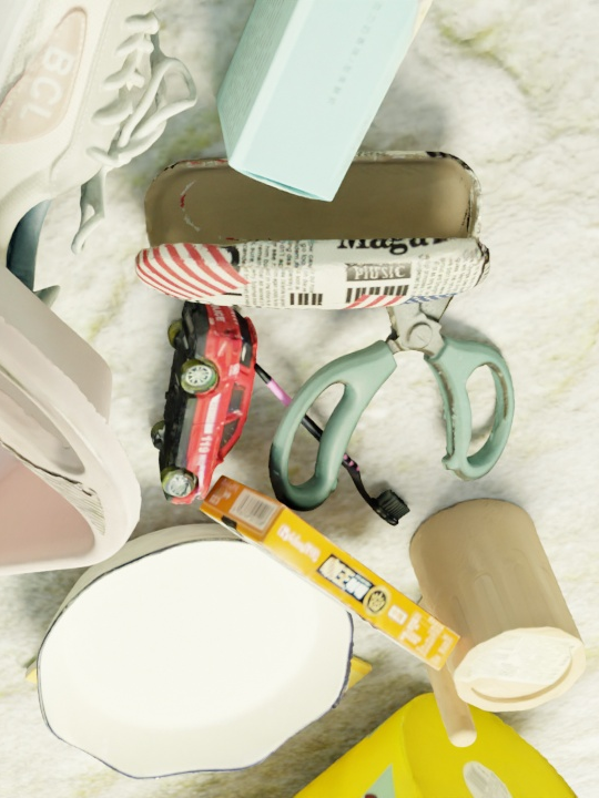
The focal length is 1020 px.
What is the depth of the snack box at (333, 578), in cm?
58.0
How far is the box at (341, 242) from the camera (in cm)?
47.2
